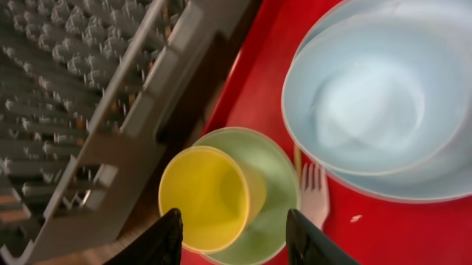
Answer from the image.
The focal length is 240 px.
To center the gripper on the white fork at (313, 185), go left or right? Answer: right
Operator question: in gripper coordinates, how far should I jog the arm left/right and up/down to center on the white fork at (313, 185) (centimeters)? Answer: 7.3 centimetres to the right / 6.6 centimetres down
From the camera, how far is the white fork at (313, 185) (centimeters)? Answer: 22.1 centimetres
